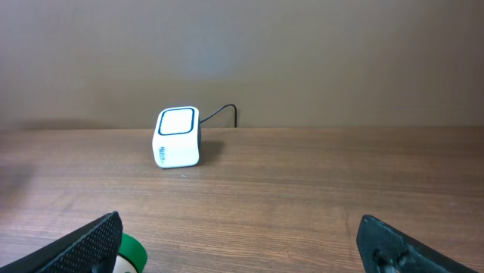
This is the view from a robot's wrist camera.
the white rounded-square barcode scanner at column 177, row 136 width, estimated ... 9.3 centimeters
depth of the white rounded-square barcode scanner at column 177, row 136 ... 48.2 centimeters
